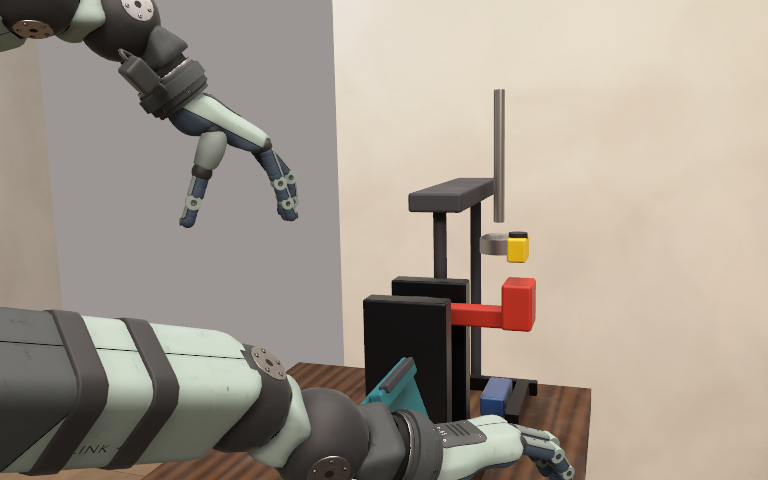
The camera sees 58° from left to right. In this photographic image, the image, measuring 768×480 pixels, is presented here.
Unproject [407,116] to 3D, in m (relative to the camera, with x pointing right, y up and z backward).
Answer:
(0.073, 0.382, -2.128)

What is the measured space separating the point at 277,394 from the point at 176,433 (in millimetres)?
70

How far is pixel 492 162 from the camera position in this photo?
206.8 centimetres

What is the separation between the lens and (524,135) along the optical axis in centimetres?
202.6

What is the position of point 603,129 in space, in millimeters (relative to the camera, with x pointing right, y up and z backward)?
(624, 314, -1955)

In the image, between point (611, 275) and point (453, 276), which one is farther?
point (453, 276)

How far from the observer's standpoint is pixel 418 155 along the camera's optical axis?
7.008 ft

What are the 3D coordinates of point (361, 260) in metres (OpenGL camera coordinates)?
(-0.074, -0.067, -2.250)

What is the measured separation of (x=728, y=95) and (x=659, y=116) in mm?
177

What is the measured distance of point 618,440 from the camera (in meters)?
2.08

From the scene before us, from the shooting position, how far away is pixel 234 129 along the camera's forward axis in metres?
0.63

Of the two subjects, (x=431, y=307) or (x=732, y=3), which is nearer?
(x=431, y=307)

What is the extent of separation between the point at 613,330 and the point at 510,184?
0.53 metres

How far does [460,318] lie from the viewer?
831 millimetres

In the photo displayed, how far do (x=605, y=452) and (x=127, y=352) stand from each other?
2.00 meters

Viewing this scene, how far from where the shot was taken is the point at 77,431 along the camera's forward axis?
12.85 inches

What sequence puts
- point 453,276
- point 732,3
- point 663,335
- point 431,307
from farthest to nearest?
point 453,276 → point 663,335 → point 732,3 → point 431,307

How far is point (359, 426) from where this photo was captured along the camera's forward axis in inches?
18.35

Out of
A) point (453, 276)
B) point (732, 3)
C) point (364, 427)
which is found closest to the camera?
point (364, 427)

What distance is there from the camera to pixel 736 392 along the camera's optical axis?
195.1cm

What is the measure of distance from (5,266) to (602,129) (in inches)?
107.40

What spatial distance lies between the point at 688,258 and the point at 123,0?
1.75 m

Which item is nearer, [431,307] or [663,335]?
[431,307]
